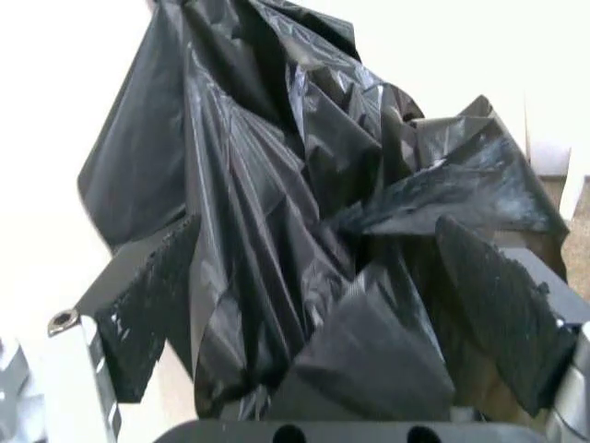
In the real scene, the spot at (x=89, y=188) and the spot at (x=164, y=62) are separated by 9.2 cm, point to point.
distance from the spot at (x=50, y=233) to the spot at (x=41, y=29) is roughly 10.9 cm
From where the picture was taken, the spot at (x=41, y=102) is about 21.2 cm away.
